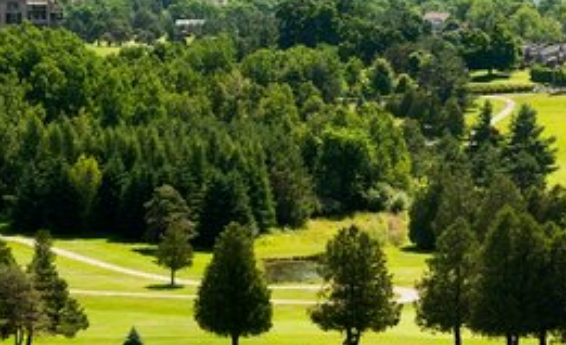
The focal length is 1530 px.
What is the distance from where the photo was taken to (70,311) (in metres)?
74.5

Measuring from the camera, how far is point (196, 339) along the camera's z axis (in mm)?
78532

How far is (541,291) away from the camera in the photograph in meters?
71.6

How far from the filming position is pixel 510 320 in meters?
71.5

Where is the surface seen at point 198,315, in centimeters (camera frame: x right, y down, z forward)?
(-413, 699, 7435)

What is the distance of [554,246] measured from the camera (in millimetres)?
71807

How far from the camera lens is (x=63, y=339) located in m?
79.3

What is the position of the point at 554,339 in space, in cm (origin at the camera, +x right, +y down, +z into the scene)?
(1359, 836, 7584)

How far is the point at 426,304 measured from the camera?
74355mm

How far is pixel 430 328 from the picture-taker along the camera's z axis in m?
75.6

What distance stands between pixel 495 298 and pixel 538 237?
3520 millimetres

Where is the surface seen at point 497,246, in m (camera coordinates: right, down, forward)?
(10.18, 3.49, 72.00)

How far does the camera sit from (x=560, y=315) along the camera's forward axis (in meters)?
71.7
